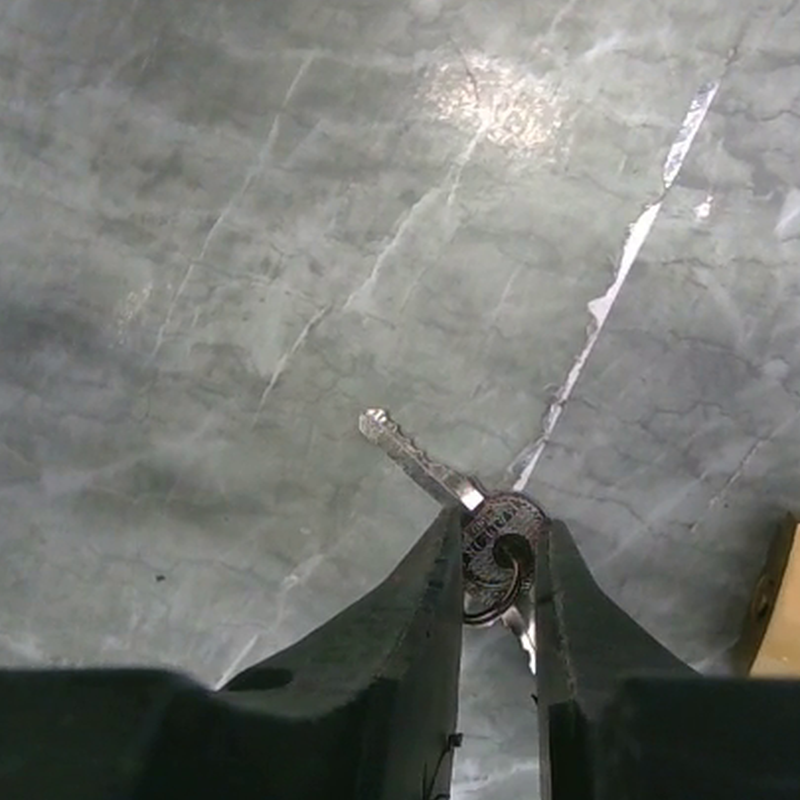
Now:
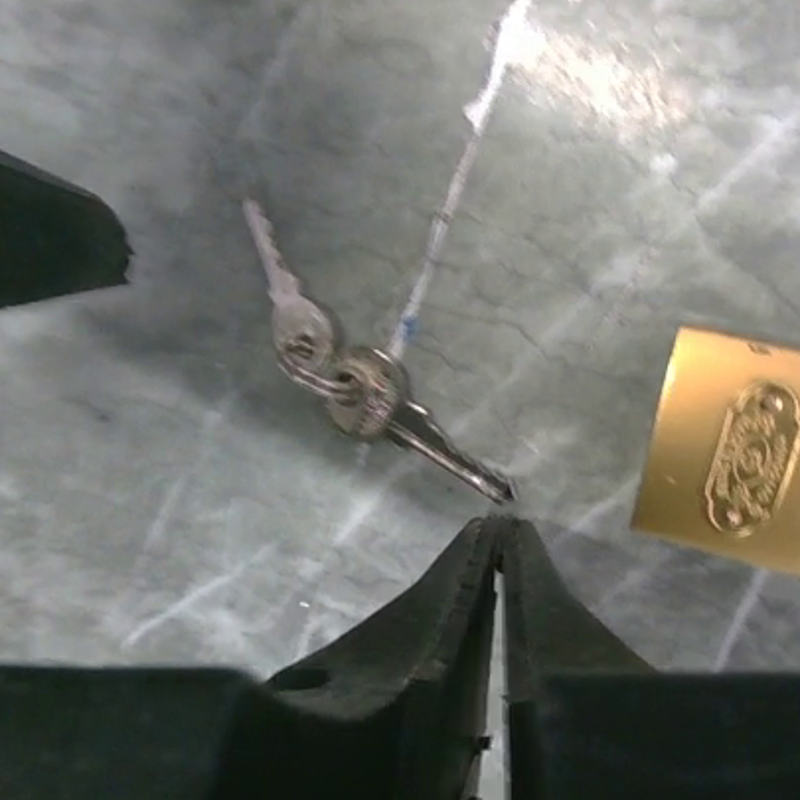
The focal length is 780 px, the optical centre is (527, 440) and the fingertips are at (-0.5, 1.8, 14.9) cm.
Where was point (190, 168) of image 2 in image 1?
[284, 333]
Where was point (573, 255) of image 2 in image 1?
[685, 444]
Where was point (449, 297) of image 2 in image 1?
[560, 475]
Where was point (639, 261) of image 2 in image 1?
[747, 452]
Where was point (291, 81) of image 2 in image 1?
[407, 260]
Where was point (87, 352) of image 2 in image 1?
[143, 510]
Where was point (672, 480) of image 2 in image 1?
[784, 658]
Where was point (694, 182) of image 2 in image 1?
out of view
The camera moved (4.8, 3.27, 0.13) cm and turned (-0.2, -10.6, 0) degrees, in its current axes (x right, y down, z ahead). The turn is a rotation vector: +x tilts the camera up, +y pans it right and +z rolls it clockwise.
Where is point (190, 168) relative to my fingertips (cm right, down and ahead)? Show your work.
Same point in image 1: (284, 333)
Lens distortion: small
Without the rotation = (284, 333) rotated by (0.2, 10.6, 0) degrees = (435, 334)
Disparity in x = 435 - 190 = 245 px
Pixels from centre = 435 - 527 = -92 px
Depth = (focal length * move right - pixels from centre * move ahead) / disparity = (780 * 4.8 - (-92) * 0.13) / 245 = (3744 - (-11.96)) / 245 = 3755.96 / 245 = 15.3 cm
Right of the camera = (x - centre x) * depth / focal length = (190 - 527) * 15.3 / 780 = -6.6 cm
Down from the camera = (y - centre y) * depth / focal length = (168 - 440) * 15.3 / 780 = -5.3 cm
Offset = (right, down, depth) - fingertips = (-6.6, -5.3, 15.3) - (-0.5, 1.8, 14.9) = (-6.1, -7.1, 0.4) cm
Between the fingers? no
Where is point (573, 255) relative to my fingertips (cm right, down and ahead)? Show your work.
Same point in image 1: (685, 444)
Lens distortion: small
Without the rotation = (685, 444) rotated by (0.2, 10.6, 0) degrees = (843, 441)
Disparity in x = 843 - 573 = 270 px
Pixels from centre = 843 - 527 = 316 px
Depth = (focal length * move right - pixels from centre * move ahead) / disparity = (780 * 4.8 - 316 * 0.13) / 270 = (3744 - 41.08) / 270 = 3702.92 / 270 = 13.7 cm
Right of the camera = (x - centre x) * depth / focal length = (573 - 527) * 13.7 / 780 = 0.8 cm
Down from the camera = (y - centre y) * depth / focal length = (255 - 440) * 13.7 / 780 = -3.2 cm
Offset = (right, down, depth) - fingertips = (0.8, -3.2, 13.7) - (-0.5, 1.8, 14.9) = (1.3, -5.0, -1.2) cm
Between the fingers? no
